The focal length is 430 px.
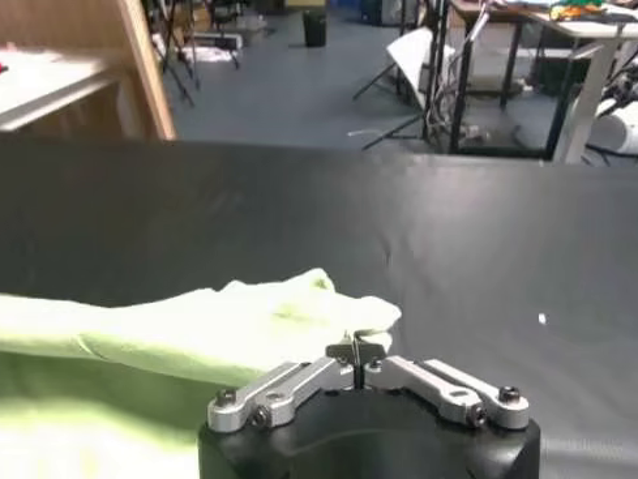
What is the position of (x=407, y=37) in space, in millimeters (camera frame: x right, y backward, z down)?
(630, -3035, -1431)

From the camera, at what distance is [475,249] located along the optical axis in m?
0.383

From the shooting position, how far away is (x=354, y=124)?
2.881m

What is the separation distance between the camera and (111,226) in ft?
1.440

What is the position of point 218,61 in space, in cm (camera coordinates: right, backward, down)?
(-102.0, -442.4, -180.4)

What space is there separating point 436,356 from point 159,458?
18.1 cm

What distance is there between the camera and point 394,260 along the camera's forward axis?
1.233ft

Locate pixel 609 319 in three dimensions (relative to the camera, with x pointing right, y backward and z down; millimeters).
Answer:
(217, -309, 59)

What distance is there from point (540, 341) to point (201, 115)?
3.196 metres

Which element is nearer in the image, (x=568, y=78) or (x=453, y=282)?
(x=453, y=282)

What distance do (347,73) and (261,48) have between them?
146.9 cm

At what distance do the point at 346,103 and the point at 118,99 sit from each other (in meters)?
2.270

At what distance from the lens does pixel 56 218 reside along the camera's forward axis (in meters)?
0.458

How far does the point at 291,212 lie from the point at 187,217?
0.108 metres

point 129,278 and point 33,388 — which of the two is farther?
point 129,278

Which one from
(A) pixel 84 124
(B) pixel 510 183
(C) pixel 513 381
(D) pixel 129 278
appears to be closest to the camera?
(C) pixel 513 381

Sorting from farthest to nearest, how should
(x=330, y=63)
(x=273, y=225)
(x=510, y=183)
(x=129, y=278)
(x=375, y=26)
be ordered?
(x=375, y=26)
(x=330, y=63)
(x=510, y=183)
(x=273, y=225)
(x=129, y=278)

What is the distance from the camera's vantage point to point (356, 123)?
2903 mm

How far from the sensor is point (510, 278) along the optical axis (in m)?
0.350

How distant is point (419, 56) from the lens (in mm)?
3035

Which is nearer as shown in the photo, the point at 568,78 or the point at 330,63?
the point at 568,78

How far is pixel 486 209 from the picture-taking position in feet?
1.429

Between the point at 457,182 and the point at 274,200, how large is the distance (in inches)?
8.18
